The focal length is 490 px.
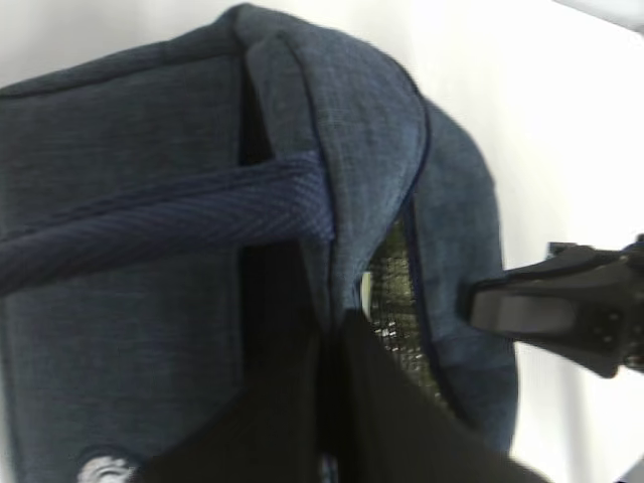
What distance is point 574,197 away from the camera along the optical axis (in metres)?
0.570

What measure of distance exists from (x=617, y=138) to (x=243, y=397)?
27.45 inches

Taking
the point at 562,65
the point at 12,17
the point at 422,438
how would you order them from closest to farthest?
the point at 422,438 → the point at 12,17 → the point at 562,65

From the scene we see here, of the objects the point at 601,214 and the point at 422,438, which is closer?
the point at 422,438

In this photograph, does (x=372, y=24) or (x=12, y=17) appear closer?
(x=12, y=17)

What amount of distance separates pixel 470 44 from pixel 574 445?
0.439 m

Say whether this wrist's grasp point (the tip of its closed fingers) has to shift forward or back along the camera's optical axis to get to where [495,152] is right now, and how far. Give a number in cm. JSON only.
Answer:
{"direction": "forward", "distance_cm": 37.0}

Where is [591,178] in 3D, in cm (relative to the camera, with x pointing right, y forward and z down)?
(32.0, 59.5, -5.6)

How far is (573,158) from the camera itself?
57.3cm

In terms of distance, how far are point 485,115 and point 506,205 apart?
9.2cm

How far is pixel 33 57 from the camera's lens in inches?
10.43

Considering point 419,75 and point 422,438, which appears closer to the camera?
point 422,438

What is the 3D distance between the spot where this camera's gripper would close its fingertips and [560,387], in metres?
0.507

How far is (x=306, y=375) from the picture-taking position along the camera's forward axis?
8.5cm

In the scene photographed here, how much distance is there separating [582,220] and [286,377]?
22.90 inches

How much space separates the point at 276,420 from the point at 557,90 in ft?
1.939

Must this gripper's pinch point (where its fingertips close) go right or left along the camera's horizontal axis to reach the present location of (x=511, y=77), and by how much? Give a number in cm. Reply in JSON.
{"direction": "right", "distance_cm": 19.3}

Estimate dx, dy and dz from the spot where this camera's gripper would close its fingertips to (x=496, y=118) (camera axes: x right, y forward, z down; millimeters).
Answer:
(171, 374, -138)

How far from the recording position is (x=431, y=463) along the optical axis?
0.197ft

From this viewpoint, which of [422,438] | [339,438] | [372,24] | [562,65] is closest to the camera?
[422,438]

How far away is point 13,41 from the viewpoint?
0.260 m

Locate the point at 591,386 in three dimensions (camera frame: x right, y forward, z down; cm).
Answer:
(30.8, 57.2, 18.5)

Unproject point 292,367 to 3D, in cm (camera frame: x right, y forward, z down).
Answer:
(-0.5, 8.8, 2.5)

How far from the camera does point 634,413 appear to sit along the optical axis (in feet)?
2.066

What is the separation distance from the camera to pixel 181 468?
0.057 meters

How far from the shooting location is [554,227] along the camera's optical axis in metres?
0.545

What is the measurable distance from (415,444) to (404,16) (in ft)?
1.388
